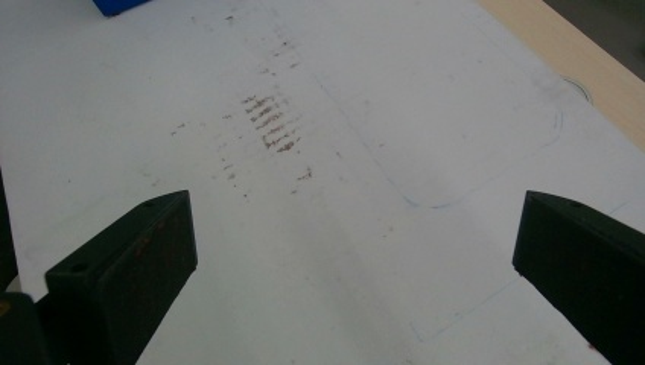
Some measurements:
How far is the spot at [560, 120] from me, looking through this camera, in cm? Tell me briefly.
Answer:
Maybe 30.0 cm.
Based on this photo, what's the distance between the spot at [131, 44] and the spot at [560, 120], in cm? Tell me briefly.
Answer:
It comes to 44.1 cm.
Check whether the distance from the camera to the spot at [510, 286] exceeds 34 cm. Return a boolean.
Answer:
false
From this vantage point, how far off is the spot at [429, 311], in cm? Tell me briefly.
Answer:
24.1 cm from the camera.
